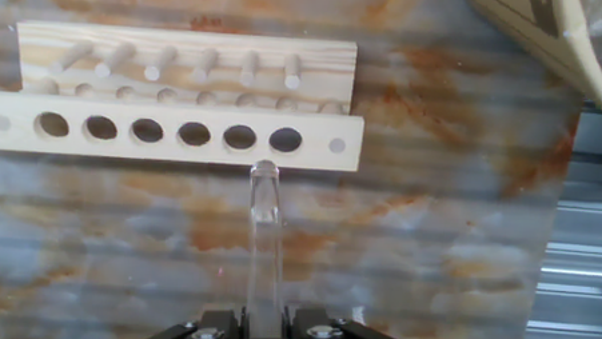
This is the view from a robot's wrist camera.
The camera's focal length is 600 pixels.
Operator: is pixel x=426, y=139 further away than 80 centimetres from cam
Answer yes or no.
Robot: no
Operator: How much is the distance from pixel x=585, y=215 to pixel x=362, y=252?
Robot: 18 centimetres
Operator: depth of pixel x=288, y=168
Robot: 48 centimetres
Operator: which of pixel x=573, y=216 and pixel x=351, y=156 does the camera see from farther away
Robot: pixel x=573, y=216
